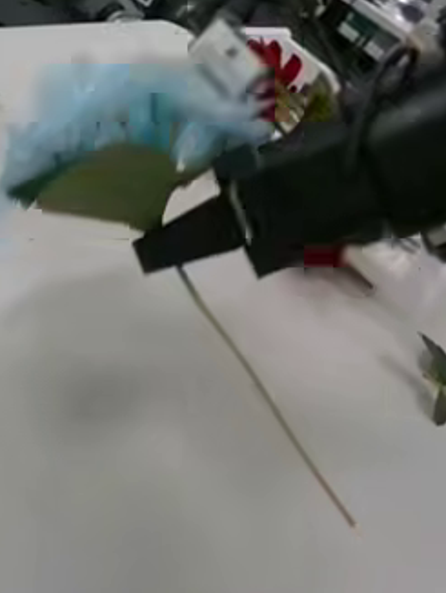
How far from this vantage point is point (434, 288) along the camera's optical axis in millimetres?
930

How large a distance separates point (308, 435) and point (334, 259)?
0.271 meters

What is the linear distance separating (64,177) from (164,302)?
0.242 m

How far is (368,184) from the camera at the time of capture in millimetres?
355

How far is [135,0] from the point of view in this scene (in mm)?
1979

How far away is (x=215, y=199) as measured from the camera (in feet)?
1.169

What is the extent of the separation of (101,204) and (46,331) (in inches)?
5.50

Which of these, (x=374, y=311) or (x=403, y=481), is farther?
(x=374, y=311)

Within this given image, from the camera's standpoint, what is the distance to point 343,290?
0.777m

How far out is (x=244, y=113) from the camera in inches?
15.07

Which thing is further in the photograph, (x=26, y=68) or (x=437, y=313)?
(x=437, y=313)

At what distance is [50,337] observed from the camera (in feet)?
1.565

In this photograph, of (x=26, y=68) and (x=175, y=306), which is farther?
(x=26, y=68)

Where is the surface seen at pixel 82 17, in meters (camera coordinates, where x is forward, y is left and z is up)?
(2.374, 0.484, 0.972)

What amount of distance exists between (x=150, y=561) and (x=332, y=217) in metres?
0.211

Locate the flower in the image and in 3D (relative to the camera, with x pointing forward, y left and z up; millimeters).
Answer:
[111, 120], at (355, 57, 90)

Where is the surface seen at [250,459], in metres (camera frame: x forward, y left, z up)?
(0.505, -0.018, -0.111)

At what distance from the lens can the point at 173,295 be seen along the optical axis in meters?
0.595
